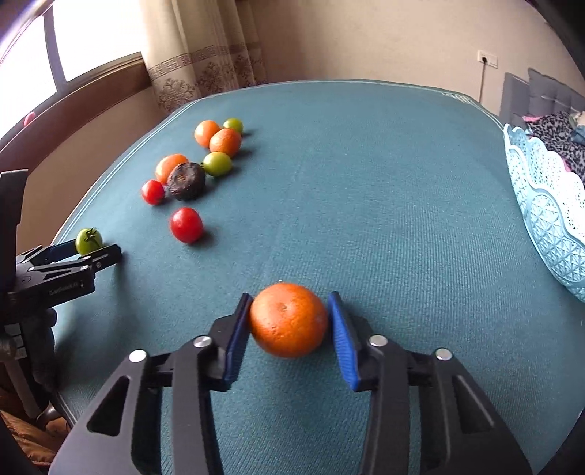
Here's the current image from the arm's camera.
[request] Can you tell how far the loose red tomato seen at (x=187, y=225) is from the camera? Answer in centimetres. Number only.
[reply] 16.2
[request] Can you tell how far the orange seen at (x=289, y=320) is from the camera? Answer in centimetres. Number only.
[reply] 9.6
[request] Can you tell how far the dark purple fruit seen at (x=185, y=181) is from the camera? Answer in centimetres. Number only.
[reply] 20.3
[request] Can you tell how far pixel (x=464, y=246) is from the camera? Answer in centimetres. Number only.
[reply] 13.0
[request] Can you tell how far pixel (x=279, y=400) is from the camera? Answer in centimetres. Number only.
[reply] 9.7
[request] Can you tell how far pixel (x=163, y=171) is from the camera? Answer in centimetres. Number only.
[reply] 21.5
